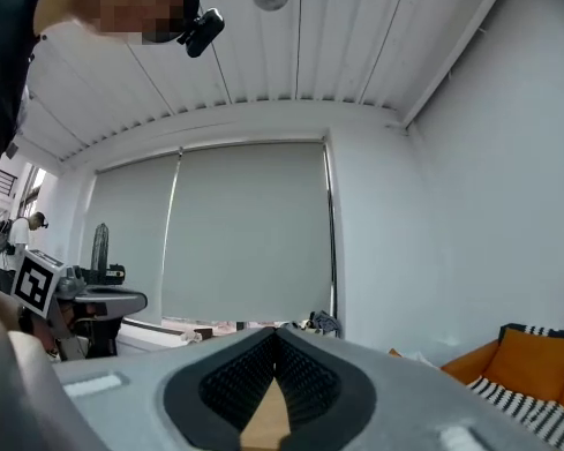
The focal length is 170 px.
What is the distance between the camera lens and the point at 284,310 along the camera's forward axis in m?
1.514

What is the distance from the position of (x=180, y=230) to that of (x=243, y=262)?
2.591 ft

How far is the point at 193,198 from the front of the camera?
5.889ft

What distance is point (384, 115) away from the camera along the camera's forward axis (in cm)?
174.9

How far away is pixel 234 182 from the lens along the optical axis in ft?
6.023

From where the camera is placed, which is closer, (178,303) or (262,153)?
(178,303)

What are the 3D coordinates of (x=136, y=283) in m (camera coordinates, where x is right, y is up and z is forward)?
(-1.659, -0.618, 1.560)

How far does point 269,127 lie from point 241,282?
1634 mm

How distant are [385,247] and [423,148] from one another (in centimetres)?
124.8

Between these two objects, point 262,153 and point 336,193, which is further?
point 262,153

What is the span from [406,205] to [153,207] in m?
2.733

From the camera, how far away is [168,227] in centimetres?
171.5

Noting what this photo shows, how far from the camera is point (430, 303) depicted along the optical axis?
1.253m

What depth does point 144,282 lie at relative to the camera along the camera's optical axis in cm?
156.5

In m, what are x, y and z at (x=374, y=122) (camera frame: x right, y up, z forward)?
(1.047, 1.196, 1.746)

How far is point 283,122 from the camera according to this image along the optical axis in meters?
1.756

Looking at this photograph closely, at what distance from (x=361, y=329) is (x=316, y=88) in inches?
92.99

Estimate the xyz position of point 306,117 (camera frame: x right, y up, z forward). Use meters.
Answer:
(0.262, 1.182, 1.753)

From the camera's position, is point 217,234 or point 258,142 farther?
point 258,142

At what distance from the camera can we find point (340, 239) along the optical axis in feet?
4.927

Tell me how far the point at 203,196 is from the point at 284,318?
4.977 feet
